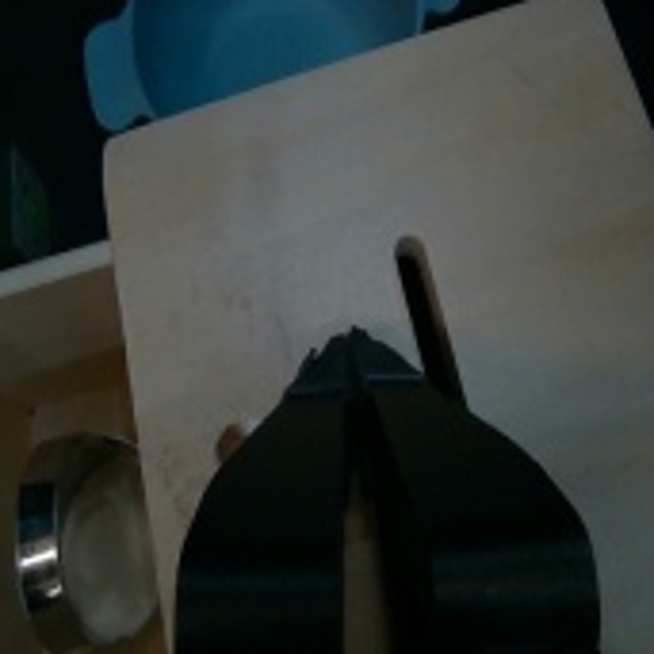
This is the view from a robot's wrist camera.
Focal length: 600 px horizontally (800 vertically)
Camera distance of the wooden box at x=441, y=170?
The camera is 15.2 centimeters from the wooden box at x=441, y=170.

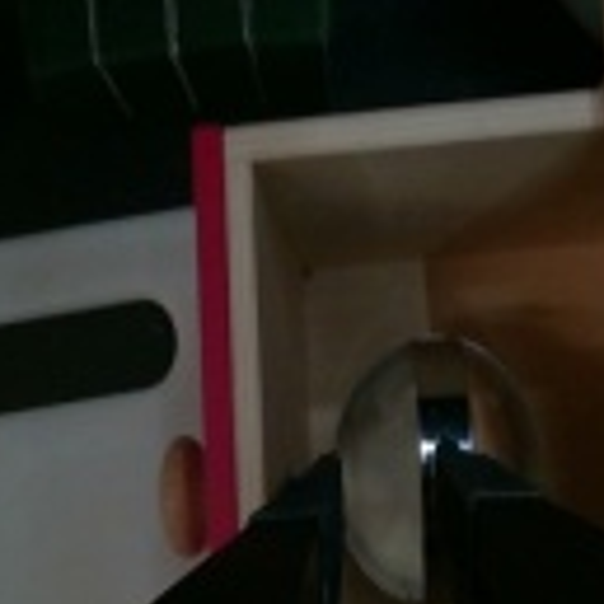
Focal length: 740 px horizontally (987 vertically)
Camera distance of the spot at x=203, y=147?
The camera is 15.0 centimeters from the spot at x=203, y=147.

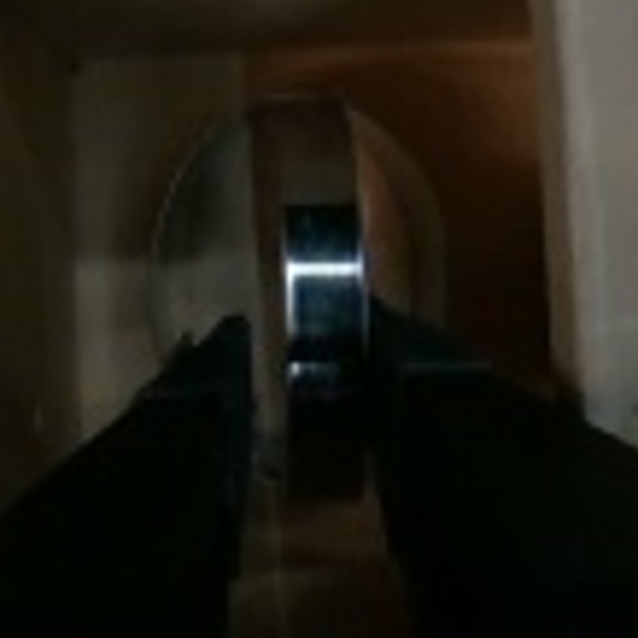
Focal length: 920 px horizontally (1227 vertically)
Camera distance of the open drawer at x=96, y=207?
The camera is 18.2 centimeters from the open drawer at x=96, y=207.

